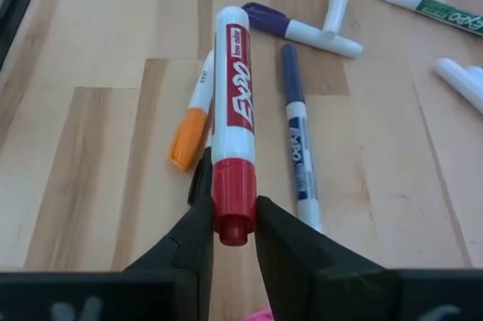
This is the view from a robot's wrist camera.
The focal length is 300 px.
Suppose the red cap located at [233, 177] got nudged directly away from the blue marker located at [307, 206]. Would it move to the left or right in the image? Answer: left
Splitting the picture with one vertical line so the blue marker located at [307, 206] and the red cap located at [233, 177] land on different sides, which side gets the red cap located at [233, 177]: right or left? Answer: left
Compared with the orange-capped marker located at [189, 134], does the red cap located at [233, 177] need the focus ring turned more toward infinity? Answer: no
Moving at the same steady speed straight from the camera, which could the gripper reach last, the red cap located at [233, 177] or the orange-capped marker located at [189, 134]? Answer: the orange-capped marker
